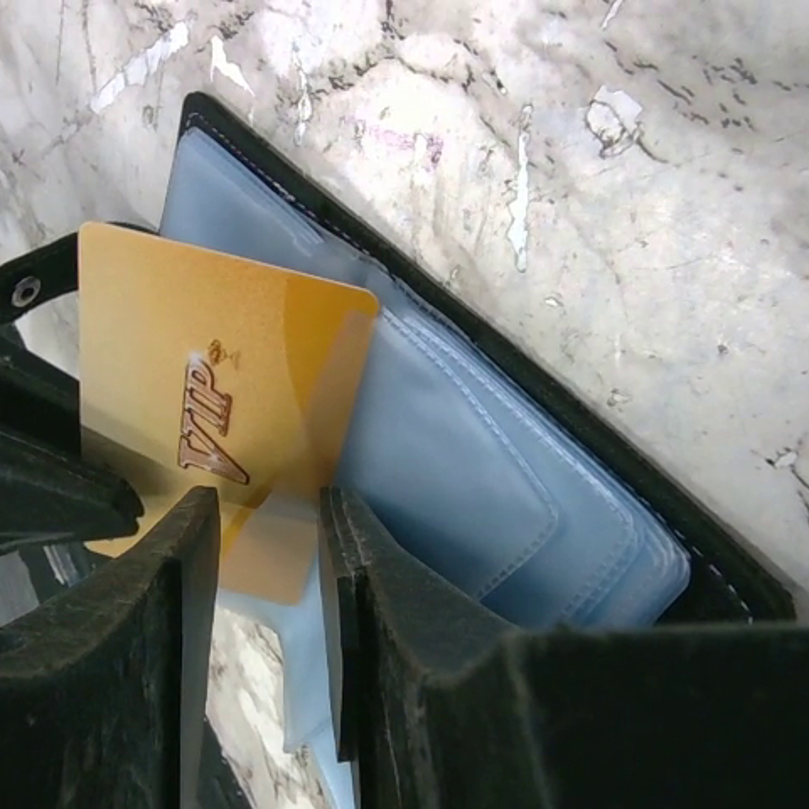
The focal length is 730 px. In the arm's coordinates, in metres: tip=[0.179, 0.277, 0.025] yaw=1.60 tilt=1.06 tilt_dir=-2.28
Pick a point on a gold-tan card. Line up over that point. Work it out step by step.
Gold-tan card: at (223, 336)
Going straight down, the gripper lands at: (286, 495)
Gap right in the picture ≈ 0.000 m
Gap up in the picture ≈ 0.034 m
Picture right, in the arm's axes = (cos(yaw), sin(yaw)) = (cos(1.60), sin(1.60)) = (-0.029, 1.000)
Picture up, in the arm's axes = (-sin(yaw), cos(yaw)) = (-1.000, -0.029)
Move = gap right × picture right + gap up × picture up = 0.000 × (-0.029, 1.000) + 0.034 × (-1.000, -0.029) = (-0.034, -0.001) m
Goal = tip + move = (0.179, 0.277) + (-0.034, -0.001) = (0.145, 0.276) m
Length of the move = √((-0.034)² + (-0.001)²) = 0.034 m
Already lined up (within 0.02 m)? 0.034 ≥ 0.02, so no
